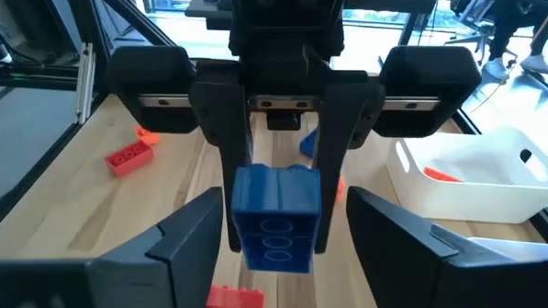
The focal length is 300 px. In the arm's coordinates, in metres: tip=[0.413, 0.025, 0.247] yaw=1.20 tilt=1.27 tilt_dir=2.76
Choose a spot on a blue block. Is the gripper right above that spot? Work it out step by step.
Blue block: pixel (275, 194)
Spot straight below the gripper: (288, 198)
Gap right in the image ~ -0.007 m
Gap up in the image ~ -0.008 m
Image right, in the arm's axes = (cos(yaw), sin(yaw)) = (cos(1.20), sin(1.20)) = (0.362, 0.932)
Image up, in the arm's axes = (-sin(yaw), cos(yaw)) = (-0.932, 0.362)
Move = gap right * image right + gap up * image up = -0.007 * (0.362, 0.932) + (-0.008) * (-0.932, 0.362) = (0.005, -0.009) m
Goal = tip + move = (0.413, 0.025) + (0.005, -0.009) = (0.418, 0.016) m
Length of the move = sqrt(0.005**2 + (-0.009)**2) = 0.010 m
Lined up (within 0.02 m)? 0.010 < 0.02, so yes
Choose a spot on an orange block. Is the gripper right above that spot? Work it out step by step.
Orange block: pixel (149, 139)
Spot straight below the gripper: (288, 198)
Gap right in the image ~ -0.186 m
Gap up in the image ~ 0.325 m
Image right, in the arm's axes = (cos(yaw), sin(yaw)) = (cos(1.20), sin(1.20)) = (0.362, 0.932)
Image up, in the arm's axes = (-sin(yaw), cos(yaw)) = (-0.932, 0.362)
Move = gap right * image right + gap up * image up = -0.186 * (0.362, 0.932) + 0.325 * (-0.932, 0.362) = (-0.370, -0.056) m
Goal = tip + move = (0.413, 0.025) + (-0.370, -0.056) = (0.043, -0.031) m
Length of the move = sqrt((-0.370)**2 + (-0.056)**2) = 0.374 m
Lined up (within 0.02 m)? 0.374 >= 0.02, so no
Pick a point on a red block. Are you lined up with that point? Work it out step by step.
Red block: pixel (132, 156)
Spot straight below the gripper: (288, 198)
Gap right in the image ~ -0.198 m
Gap up in the image ~ 0.276 m
Image right, in the arm's axes = (cos(yaw), sin(yaw)) = (cos(1.20), sin(1.20)) = (0.362, 0.932)
Image up, in the arm's axes = (-sin(yaw), cos(yaw)) = (-0.932, 0.362)
Move = gap right * image right + gap up * image up = -0.198 * (0.362, 0.932) + 0.276 * (-0.932, 0.362) = (-0.329, -0.085) m
Goal = tip + move = (0.413, 0.025) + (-0.329, -0.085) = (0.084, -0.060) m
Length of the move = sqrt((-0.329)**2 + (-0.085)**2) = 0.340 m
Lined up (within 0.02 m)? 0.340 >= 0.02, so no
